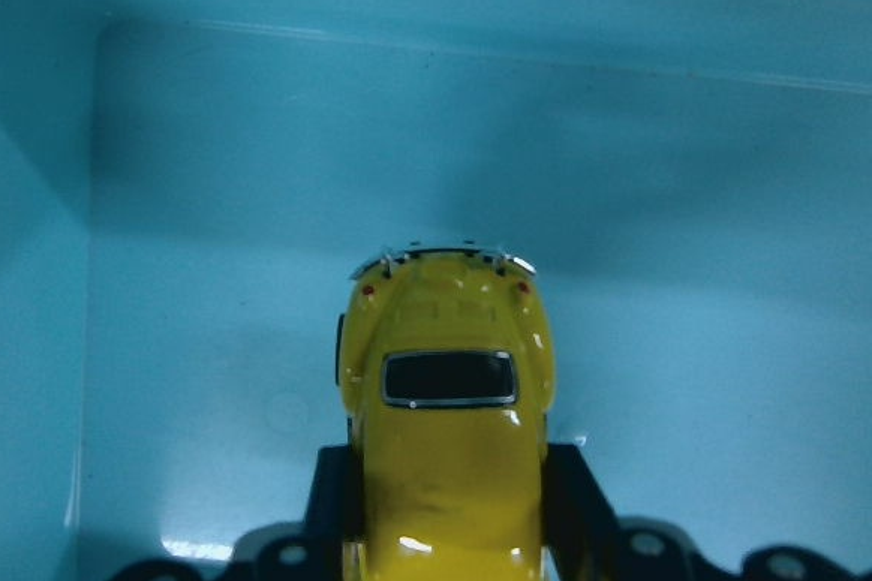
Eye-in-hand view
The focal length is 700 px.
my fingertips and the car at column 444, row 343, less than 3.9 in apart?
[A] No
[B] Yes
B
